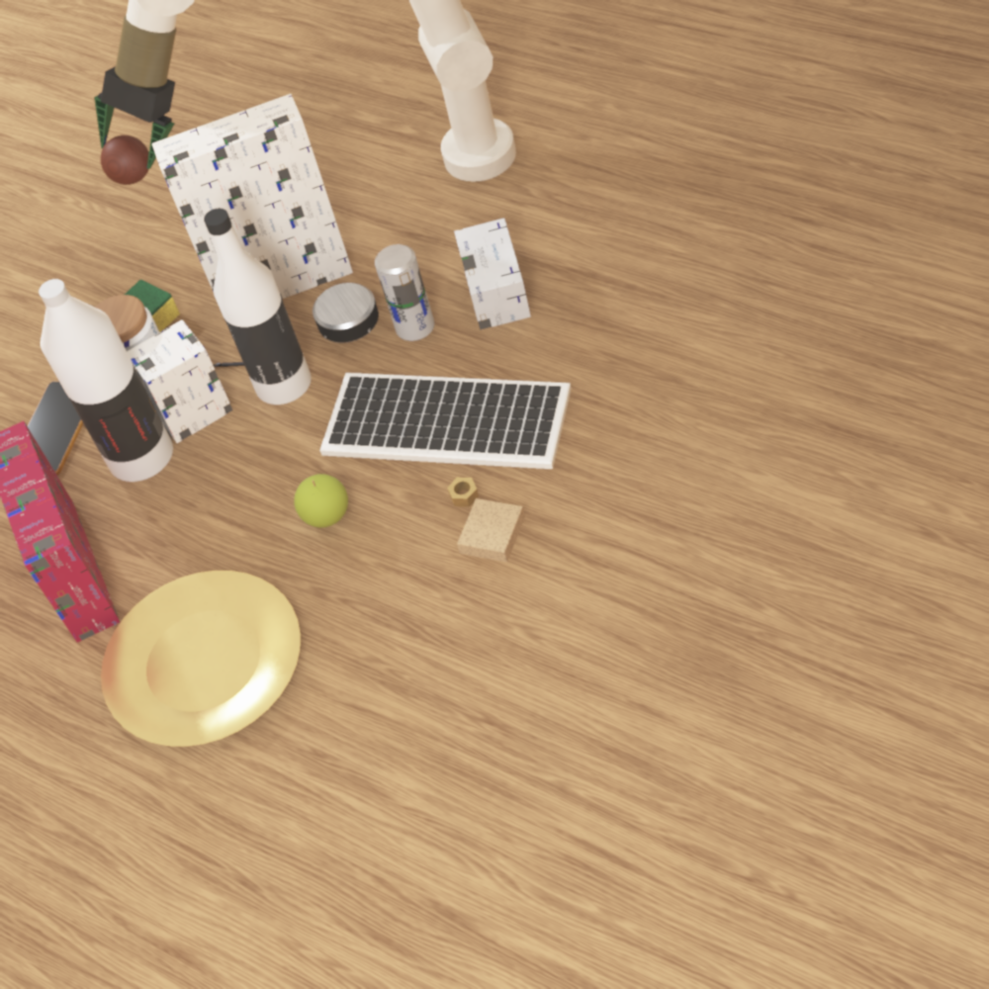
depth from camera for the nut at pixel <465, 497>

2.04 m

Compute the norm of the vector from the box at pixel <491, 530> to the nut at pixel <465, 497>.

0.07 m

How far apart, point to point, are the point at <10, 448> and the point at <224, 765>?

0.47 m

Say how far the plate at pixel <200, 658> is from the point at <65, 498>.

0.29 m

